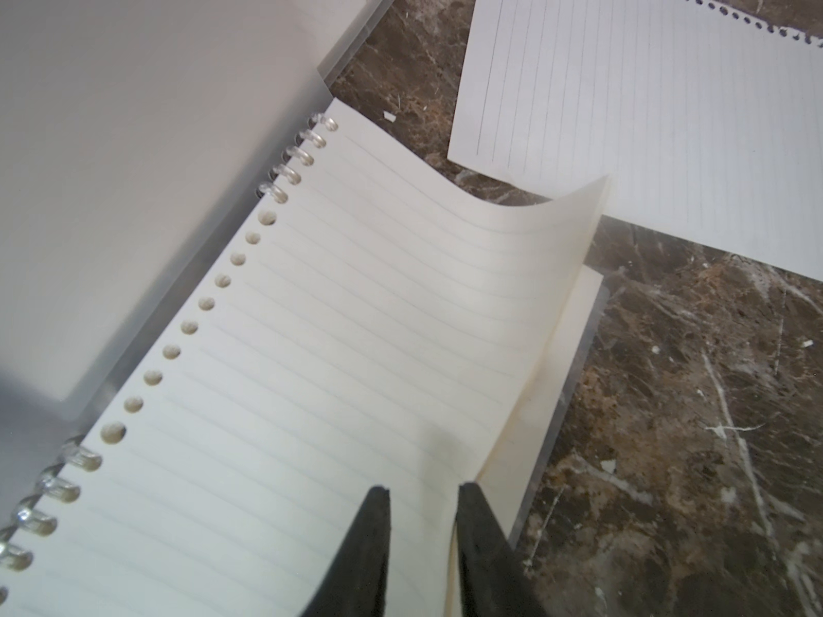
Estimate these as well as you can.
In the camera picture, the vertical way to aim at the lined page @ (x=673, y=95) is up.
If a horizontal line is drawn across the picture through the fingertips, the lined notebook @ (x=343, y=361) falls above it.
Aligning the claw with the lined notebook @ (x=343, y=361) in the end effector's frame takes 3.2cm to the left and 0.9cm up.
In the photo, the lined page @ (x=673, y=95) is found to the right of the gripper.
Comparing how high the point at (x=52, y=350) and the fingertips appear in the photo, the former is higher.
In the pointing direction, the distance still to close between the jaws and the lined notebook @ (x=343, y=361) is 5.1cm.
